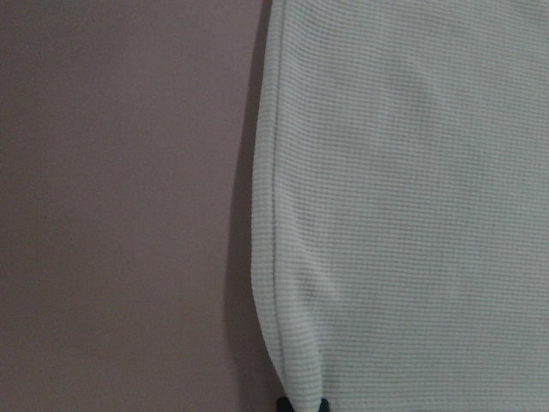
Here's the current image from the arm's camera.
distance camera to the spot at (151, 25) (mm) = 147
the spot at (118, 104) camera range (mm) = 144
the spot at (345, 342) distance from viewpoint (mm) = 160
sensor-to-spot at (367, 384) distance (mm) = 161
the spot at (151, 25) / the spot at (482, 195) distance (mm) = 152
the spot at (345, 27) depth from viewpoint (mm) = 164
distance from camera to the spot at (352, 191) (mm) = 163
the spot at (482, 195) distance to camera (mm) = 175
